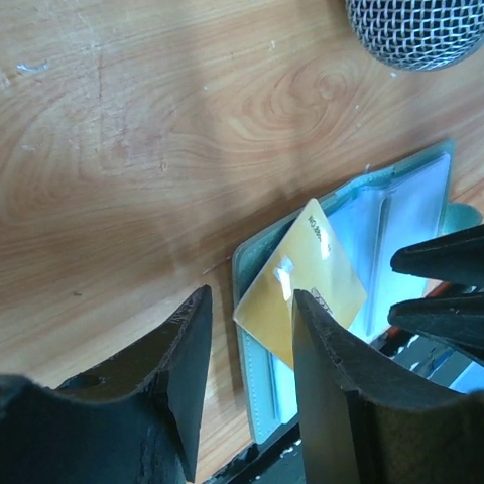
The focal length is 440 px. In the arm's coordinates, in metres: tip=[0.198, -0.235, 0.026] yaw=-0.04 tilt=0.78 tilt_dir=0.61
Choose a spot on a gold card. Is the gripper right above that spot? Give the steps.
Gold card: at (309, 264)
Spot straight below the gripper: (248, 295)
Offset right in the picture ≈ 0.032 m
Offset up in the picture ≈ 0.000 m
Picture right, in the arm's axes = (cos(yaw), sin(yaw)) = (cos(-0.04), sin(-0.04)) = (0.999, -0.040)
Picture up, in the arm's axes = (-sin(yaw), cos(yaw)) = (0.040, 0.999)
Move = offset right × picture right + offset up × picture up = 0.032 × (0.999, -0.040) + 0.000 × (0.040, 0.999) = (0.032, -0.001) m
Target = tip + move = (0.198, -0.235) + (0.032, -0.001) = (0.230, -0.236) m
Length of the move = √(0.032² + (-0.001)²) = 0.032 m
Lined up (within 0.02 m)? 0.032 ≥ 0.02, so no
